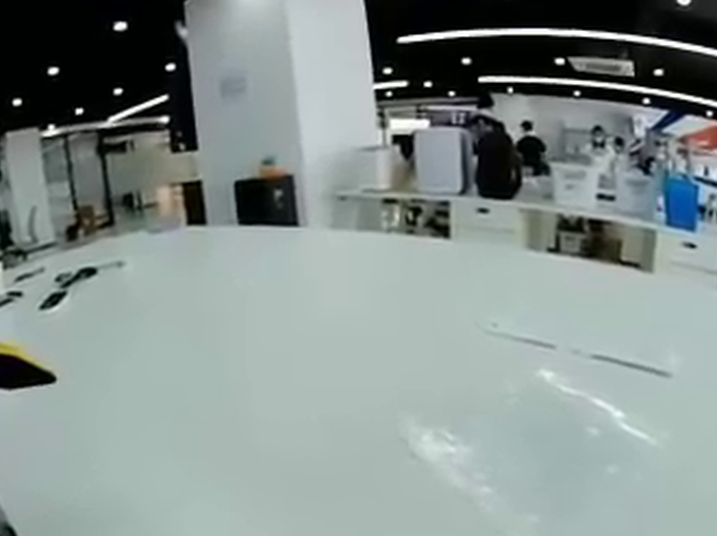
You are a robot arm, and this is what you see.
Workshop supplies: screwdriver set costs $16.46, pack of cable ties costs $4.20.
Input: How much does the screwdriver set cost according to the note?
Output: The screwdriver set costs $16.46.
Input: What depth would a depth sensor at the camera report for the spot at x=266, y=500 (centimeters)? Roughly is fine.
Output: 30
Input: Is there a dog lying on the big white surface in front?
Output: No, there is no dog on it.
Input: Say whether the spot at x=155, y=337 sits closer to the lens than the spot at x=561, y=519 does.
Output: no
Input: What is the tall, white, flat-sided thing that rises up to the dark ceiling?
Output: A pillar
Input: the spot at x=466, y=300 or the white table located at x=444, y=445 nearer to camera
Output: white table located at x=444, y=445
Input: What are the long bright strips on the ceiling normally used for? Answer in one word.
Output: Lighting
Input: Is the spot at x=474, y=250 more remote from the camera than the spot at x=224, y=68?
Output: no
